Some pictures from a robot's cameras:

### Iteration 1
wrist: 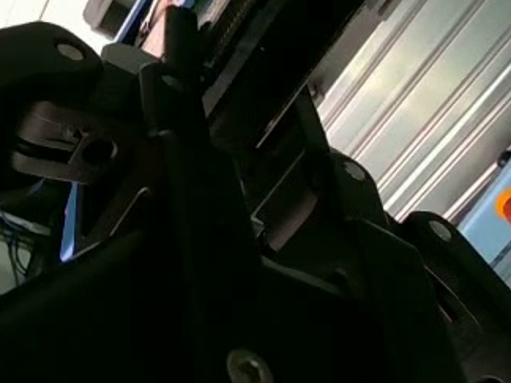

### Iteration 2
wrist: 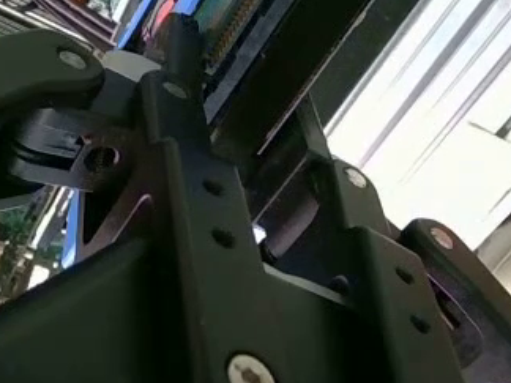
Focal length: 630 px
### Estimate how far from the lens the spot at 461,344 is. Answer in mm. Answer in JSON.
{"value_mm": 114}

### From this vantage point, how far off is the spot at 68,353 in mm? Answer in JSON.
{"value_mm": 67}

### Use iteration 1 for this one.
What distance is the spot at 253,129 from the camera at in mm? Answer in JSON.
{"value_mm": 142}

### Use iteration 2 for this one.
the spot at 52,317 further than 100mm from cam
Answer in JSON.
{"value": false}

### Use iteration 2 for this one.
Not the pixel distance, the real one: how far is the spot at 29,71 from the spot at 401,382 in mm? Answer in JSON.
{"value_mm": 70}

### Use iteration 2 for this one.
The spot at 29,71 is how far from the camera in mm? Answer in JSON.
{"value_mm": 96}

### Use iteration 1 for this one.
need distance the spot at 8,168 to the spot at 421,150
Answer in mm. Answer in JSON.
{"value_mm": 513}

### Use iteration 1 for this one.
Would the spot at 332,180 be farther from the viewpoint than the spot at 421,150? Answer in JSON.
{"value": false}

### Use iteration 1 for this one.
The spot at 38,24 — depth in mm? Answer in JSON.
{"value_mm": 106}

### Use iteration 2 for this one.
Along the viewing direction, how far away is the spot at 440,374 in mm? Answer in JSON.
{"value_mm": 85}

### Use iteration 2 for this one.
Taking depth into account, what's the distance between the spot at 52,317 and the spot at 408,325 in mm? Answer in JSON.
{"value_mm": 48}

